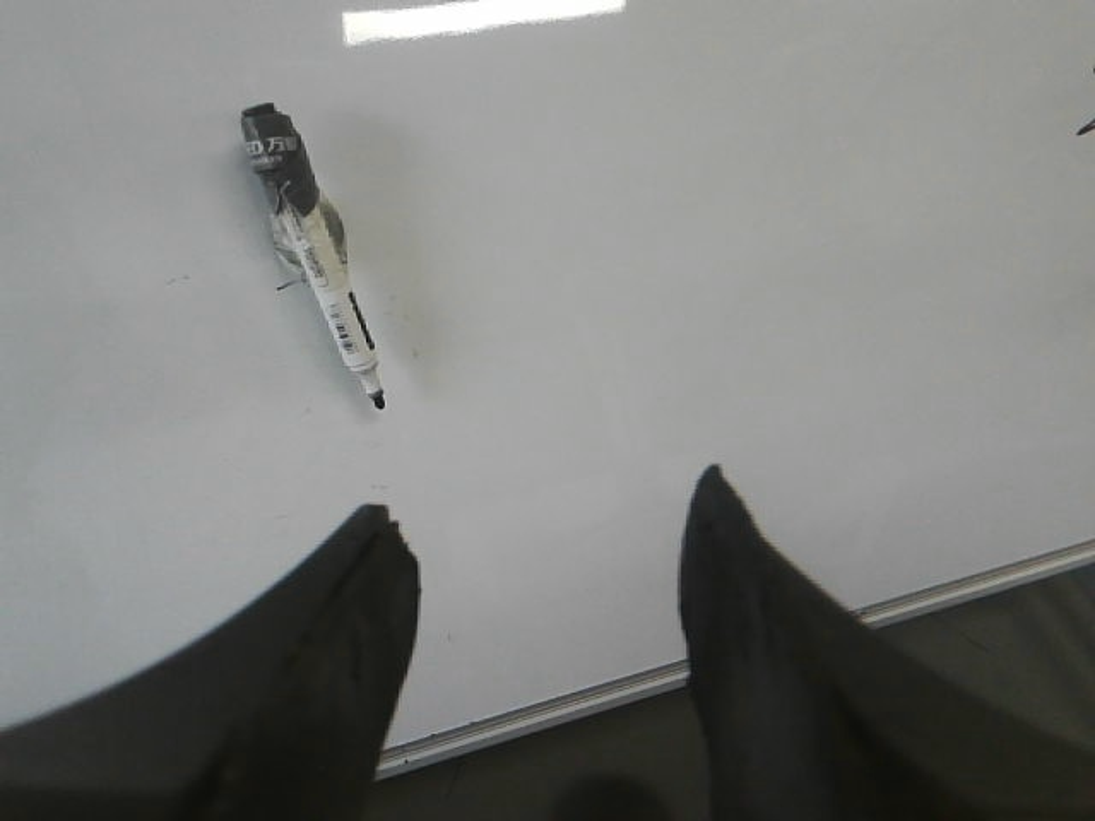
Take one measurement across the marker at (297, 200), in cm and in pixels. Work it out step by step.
Physical size ≈ 11.1 cm
Opposite edges: (269, 103), (347, 367)
Size in the image = √((347 - 269)² + (367 - 103)²) = 275 px
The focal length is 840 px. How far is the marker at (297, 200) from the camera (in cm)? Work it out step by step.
Distance = focal length · physical size / size in the image = 840 · 11.1 / 275 = 33.9 cm
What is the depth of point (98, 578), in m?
0.389
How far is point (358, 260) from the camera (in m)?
0.371
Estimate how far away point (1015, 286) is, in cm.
45.3
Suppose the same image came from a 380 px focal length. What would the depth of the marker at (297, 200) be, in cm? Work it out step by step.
Distance = focal length · physical size / size in the image = 380 · 11.1 / 275 = 15.3 cm
